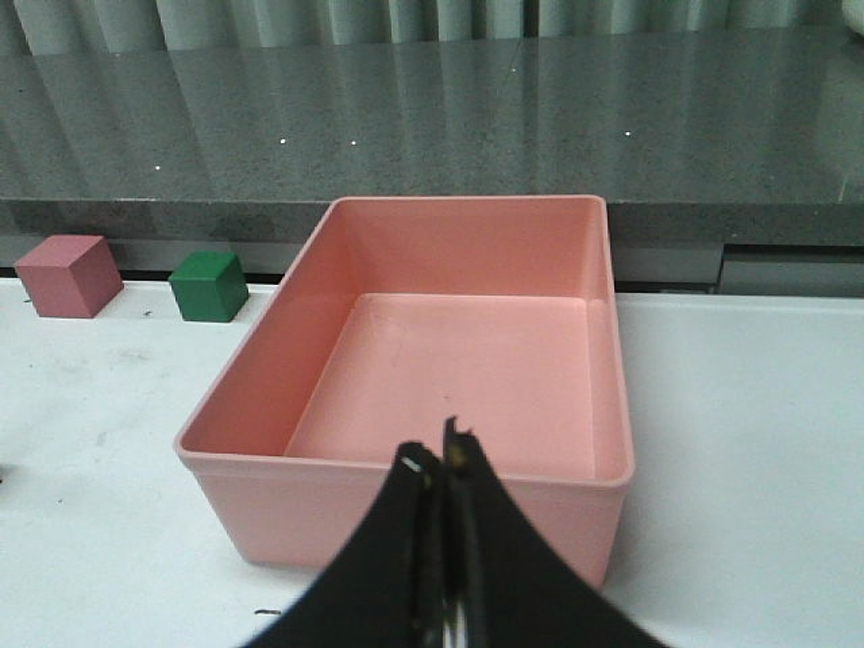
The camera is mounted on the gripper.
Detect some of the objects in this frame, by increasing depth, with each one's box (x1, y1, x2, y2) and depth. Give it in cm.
- pink plastic bin: [176, 196, 634, 585]; 61.1 cm
- green block: [169, 251, 248, 323]; 61.1 cm
- pink block: [15, 235, 123, 319]; 63.4 cm

